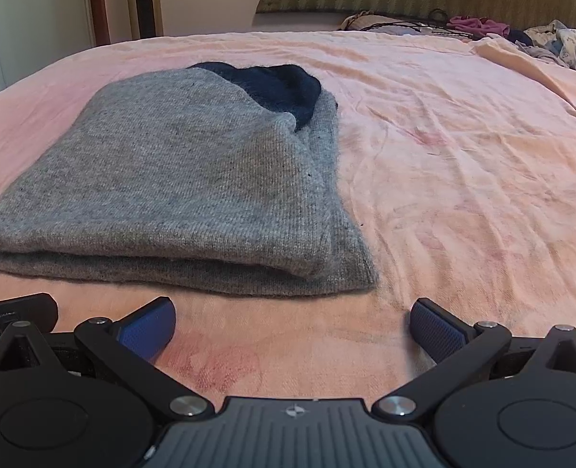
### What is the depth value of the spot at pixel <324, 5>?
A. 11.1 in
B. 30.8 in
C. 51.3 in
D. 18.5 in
C. 51.3 in

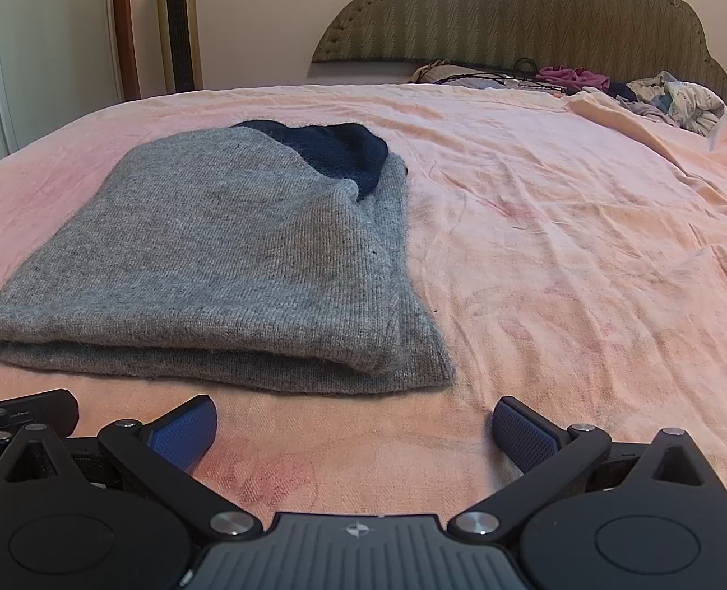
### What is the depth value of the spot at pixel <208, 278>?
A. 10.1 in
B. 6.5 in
B. 6.5 in

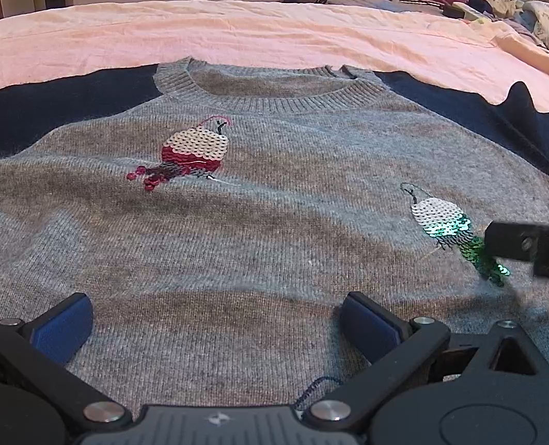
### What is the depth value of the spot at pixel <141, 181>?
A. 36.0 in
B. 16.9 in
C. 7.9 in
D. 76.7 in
C. 7.9 in

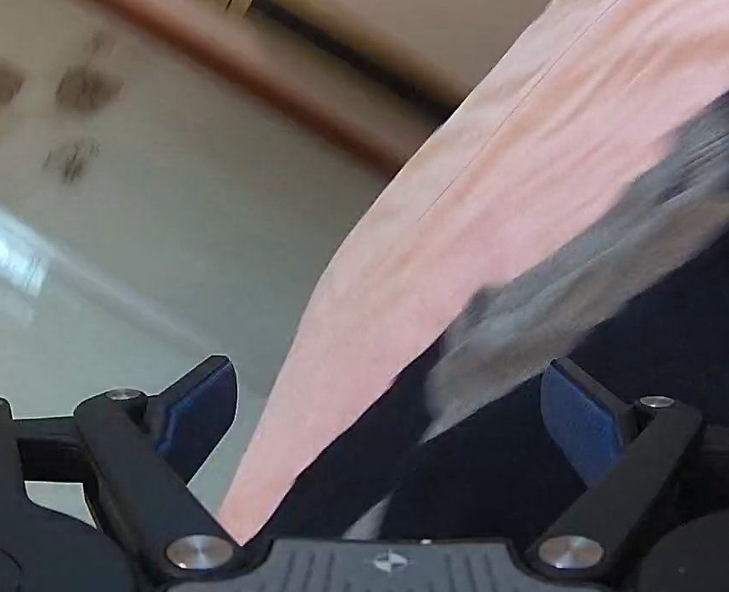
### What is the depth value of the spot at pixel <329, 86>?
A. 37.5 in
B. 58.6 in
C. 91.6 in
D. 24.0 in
B. 58.6 in

